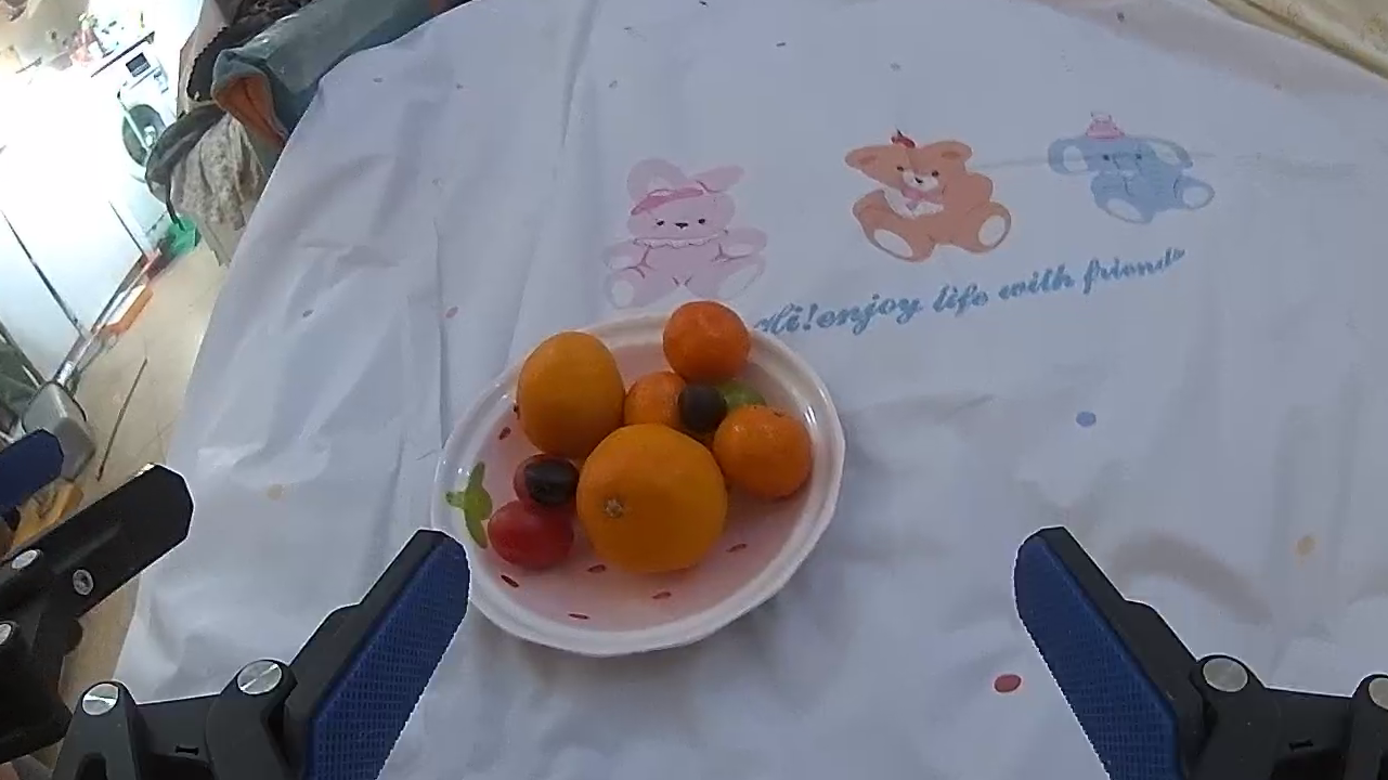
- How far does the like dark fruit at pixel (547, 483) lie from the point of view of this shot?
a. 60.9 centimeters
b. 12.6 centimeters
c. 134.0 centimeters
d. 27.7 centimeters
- d. 27.7 centimeters
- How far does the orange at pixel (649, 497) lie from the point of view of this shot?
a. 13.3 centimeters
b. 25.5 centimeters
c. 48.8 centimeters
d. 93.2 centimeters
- b. 25.5 centimeters
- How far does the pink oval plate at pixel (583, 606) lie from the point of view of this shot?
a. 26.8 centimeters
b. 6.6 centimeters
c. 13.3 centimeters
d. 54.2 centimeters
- a. 26.8 centimeters
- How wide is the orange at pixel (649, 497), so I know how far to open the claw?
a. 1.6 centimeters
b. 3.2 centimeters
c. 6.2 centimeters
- c. 6.2 centimeters
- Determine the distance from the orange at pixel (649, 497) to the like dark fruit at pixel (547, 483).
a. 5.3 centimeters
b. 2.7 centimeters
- a. 5.3 centimeters
